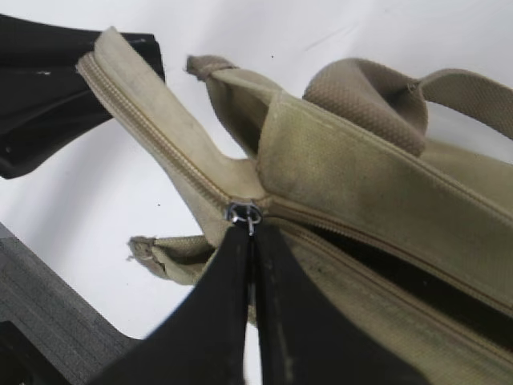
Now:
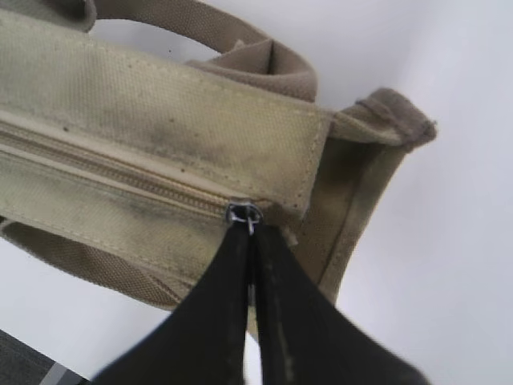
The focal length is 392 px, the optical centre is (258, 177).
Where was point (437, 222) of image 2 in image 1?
out of view
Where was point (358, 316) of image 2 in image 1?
out of view
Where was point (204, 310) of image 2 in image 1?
on the gripper
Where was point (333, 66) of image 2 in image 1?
out of view
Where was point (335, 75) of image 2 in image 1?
out of view
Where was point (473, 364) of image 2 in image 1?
out of view
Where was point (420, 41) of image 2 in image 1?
out of view
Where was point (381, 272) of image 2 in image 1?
out of view
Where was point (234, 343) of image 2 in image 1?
on the gripper
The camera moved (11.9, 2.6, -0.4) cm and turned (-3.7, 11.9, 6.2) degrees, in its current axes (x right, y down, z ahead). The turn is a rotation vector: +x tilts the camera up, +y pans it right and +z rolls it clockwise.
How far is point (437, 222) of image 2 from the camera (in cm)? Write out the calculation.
In image 1: out of view, so can't triangulate
Depth by eye ≈ 29.6 cm
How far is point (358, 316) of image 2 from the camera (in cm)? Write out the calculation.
In image 1: out of view, so can't triangulate
Depth by eye ≈ 31.4 cm
